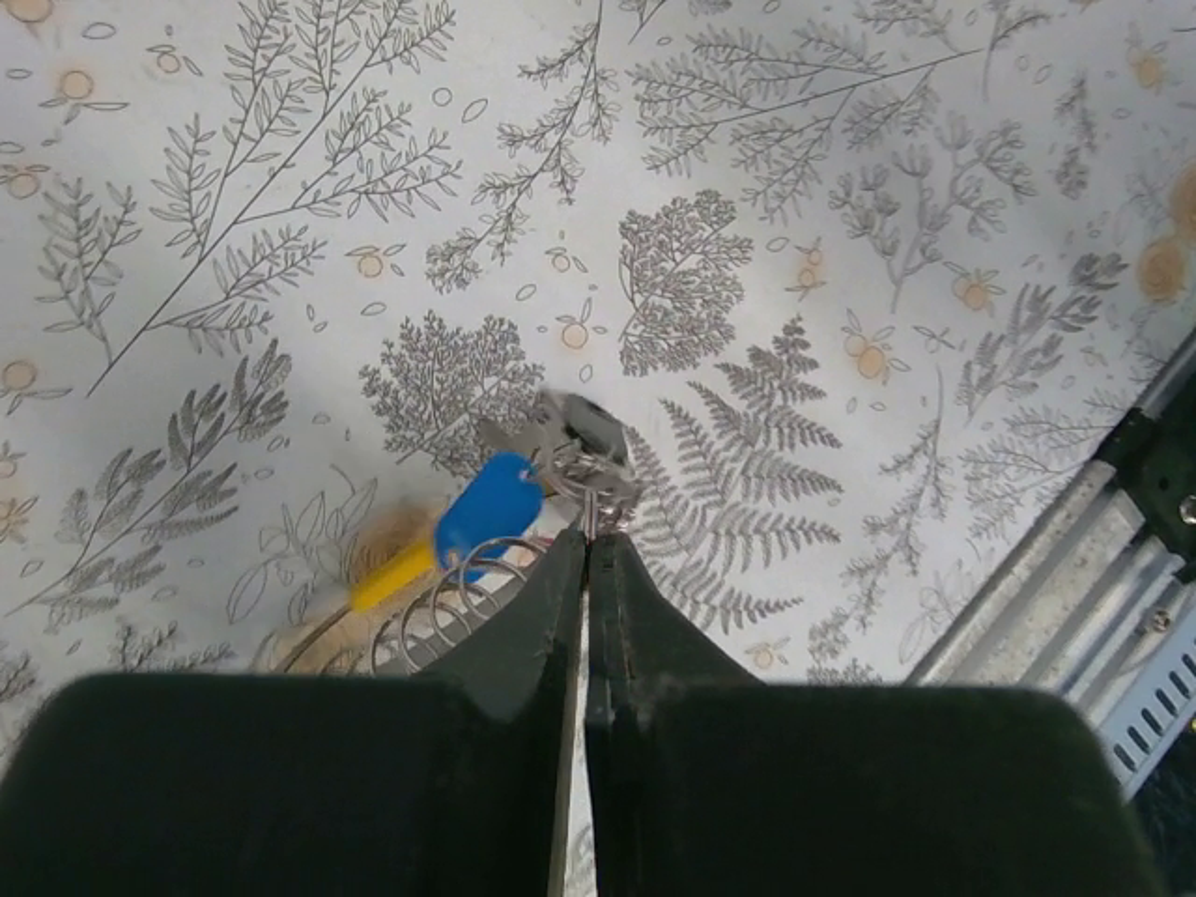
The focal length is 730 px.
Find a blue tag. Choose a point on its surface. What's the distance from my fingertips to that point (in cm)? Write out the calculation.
Where the fingertips would meet: at (584, 549), depth ≈ 14.9 cm
Blue tag: at (499, 503), depth ≈ 20.8 cm
Ahead = object depth - fingertip depth = 20.8 - 14.9 = 5.9 cm
Right of the fingertips ≈ -2.6 cm
Down from the fingertips ≈ -0.6 cm
Distance = sqrt(ahead^2 + right^2 + down^2) = sqrt(5.9^2 + (-2.6)^2 + (-0.6)^2) = 6.5 cm
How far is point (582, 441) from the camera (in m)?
0.237
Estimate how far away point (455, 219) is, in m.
0.245
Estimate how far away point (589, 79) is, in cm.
25.5
